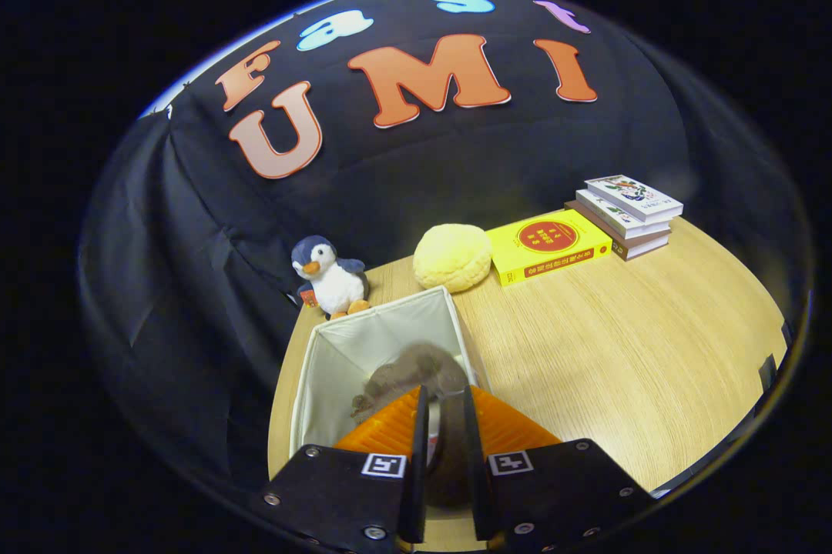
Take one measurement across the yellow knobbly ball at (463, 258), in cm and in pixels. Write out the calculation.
Real size ≈ 14.8 cm
Edge pixels: (413, 258), (491, 258)
Apparent size = 491 − 413 = 78 px
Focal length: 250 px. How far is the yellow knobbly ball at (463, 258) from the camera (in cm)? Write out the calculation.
Depth = focal length × real size / apparent size = 250 × 14.8 / 78 = 47.4 cm
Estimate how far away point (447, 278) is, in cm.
45.7
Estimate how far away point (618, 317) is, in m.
0.347
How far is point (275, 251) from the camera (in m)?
0.747
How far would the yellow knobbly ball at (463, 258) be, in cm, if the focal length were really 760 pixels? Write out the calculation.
Depth = focal length × real size / apparent size = 760 × 14.8 / 78 = 144.2 cm
